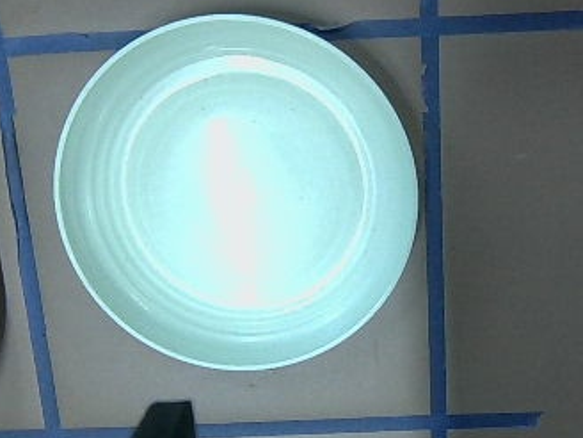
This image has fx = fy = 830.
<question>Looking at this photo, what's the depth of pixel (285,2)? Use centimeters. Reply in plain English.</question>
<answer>The distance between the camera and pixel (285,2) comes out to 45.1 cm.</answer>
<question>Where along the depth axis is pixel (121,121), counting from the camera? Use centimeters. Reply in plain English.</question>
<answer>Relative to the camera, pixel (121,121) sits at a depth of 46.5 cm.</answer>
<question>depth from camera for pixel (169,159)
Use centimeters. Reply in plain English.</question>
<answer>From the viewpoint of this photo, pixel (169,159) is 47.3 cm away.</answer>
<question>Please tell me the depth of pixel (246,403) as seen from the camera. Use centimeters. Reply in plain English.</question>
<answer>Pixel (246,403) appears at a camera distance of 51.6 cm.</answer>
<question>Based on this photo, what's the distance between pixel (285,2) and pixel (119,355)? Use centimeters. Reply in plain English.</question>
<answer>As the crow flies, pixel (285,2) to pixel (119,355) is 23.1 cm.</answer>
